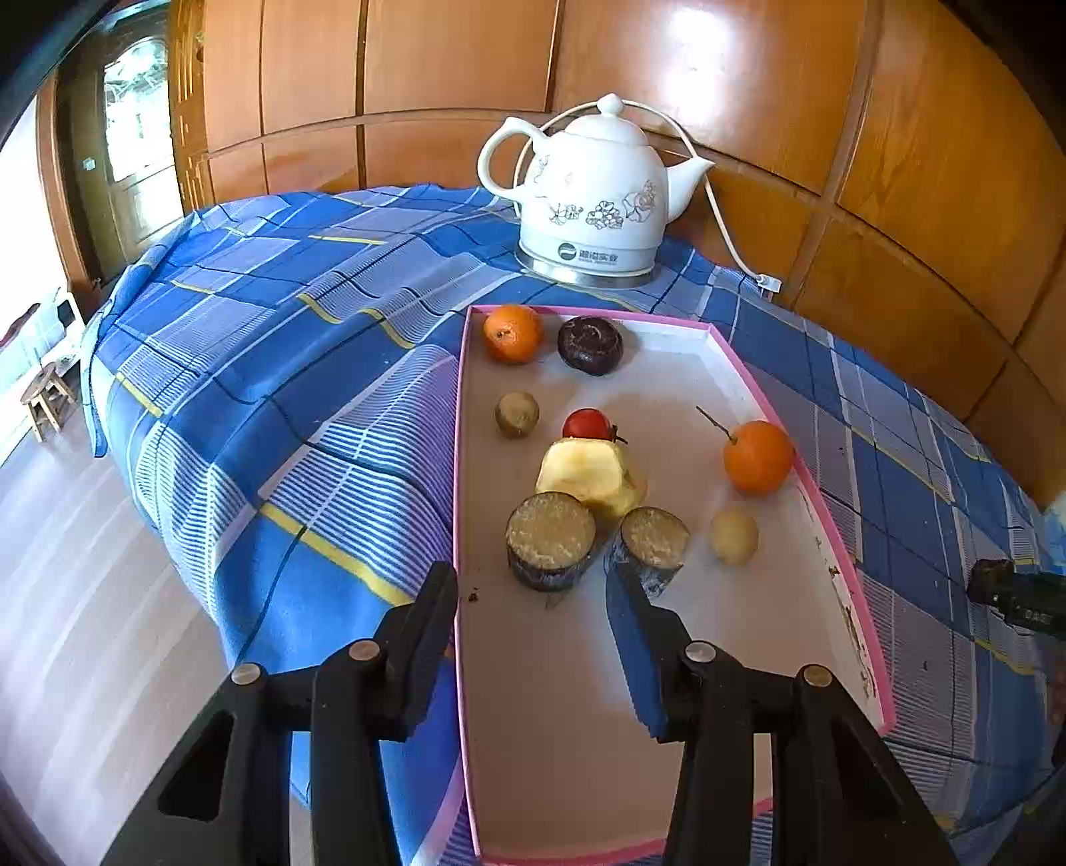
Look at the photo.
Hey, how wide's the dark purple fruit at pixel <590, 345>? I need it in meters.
0.044 meters wide.

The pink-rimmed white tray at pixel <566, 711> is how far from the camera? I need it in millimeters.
Roughly 138 millimeters from the viewpoint.

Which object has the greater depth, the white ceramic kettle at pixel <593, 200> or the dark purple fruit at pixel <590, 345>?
The white ceramic kettle lies farther out.

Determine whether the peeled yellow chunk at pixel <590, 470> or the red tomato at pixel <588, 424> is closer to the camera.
Closer: the peeled yellow chunk

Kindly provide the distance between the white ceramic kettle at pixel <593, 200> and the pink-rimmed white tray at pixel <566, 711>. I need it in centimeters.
About 37.1 centimeters, straight-line.

